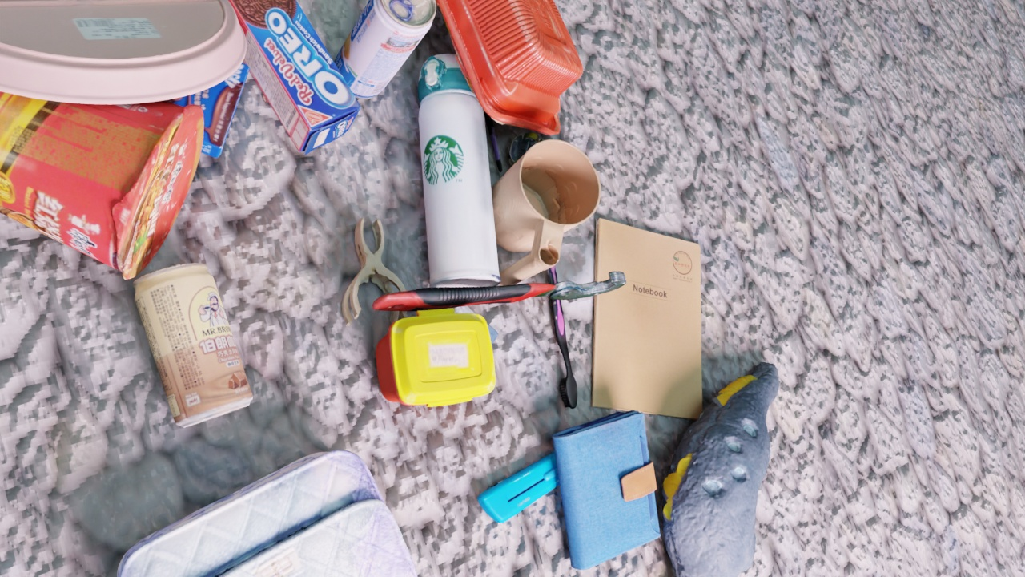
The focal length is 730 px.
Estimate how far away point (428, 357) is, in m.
0.60
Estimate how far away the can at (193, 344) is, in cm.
56.5
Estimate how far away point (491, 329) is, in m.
0.69
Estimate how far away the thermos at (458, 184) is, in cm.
70.1
